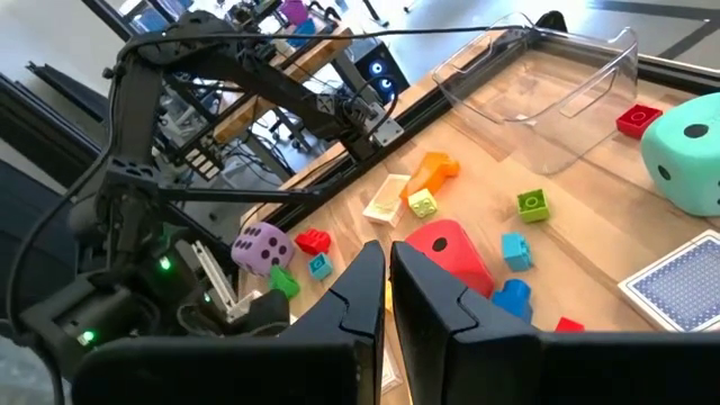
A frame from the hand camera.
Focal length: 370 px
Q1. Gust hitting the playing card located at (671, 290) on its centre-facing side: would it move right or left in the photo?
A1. Right.

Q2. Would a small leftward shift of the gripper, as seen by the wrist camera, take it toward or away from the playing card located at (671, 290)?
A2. Away from.

